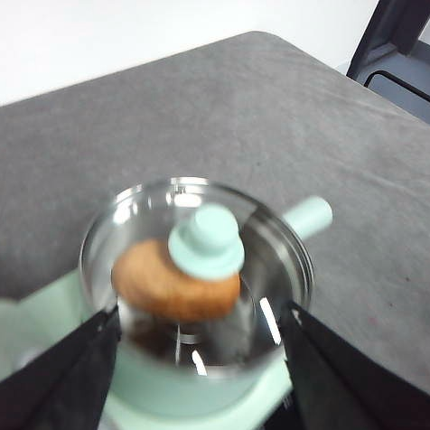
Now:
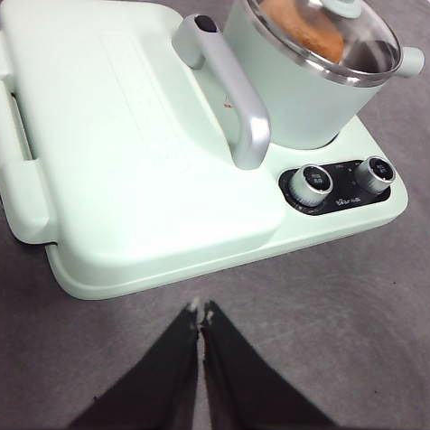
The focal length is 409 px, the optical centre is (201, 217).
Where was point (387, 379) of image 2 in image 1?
out of view
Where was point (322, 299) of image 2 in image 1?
out of view
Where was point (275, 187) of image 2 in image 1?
out of view
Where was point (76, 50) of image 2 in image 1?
out of view
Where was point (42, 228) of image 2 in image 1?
out of view
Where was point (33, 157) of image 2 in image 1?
out of view
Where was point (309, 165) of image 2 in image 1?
out of view
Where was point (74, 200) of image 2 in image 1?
out of view
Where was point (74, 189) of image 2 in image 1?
out of view
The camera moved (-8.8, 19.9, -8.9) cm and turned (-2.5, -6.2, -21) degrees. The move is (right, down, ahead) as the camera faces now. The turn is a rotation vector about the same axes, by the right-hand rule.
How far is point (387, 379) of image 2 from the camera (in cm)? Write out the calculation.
Same point in image 1: out of view, so can't triangulate
Estimated depth ≈ 35.9 cm
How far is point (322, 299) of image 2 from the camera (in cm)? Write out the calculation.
Same point in image 1: out of view, so can't triangulate
Estimated depth ≈ 38.1 cm
